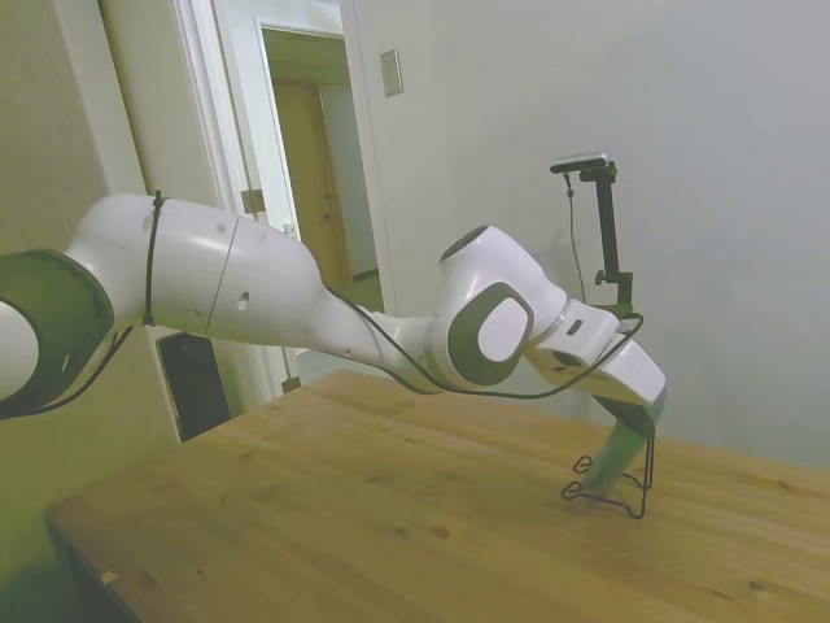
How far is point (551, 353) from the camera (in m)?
0.556
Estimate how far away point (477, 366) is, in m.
0.497
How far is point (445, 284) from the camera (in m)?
0.543
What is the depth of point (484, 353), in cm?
49.6
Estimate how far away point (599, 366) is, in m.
0.526
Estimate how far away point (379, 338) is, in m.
0.583
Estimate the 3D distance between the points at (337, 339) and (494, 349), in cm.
16.9
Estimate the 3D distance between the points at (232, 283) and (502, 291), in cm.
25.9
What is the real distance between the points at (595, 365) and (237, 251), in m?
0.366
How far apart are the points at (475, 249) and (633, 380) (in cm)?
21.0
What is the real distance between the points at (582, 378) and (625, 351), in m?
0.088
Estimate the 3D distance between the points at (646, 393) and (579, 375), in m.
0.092
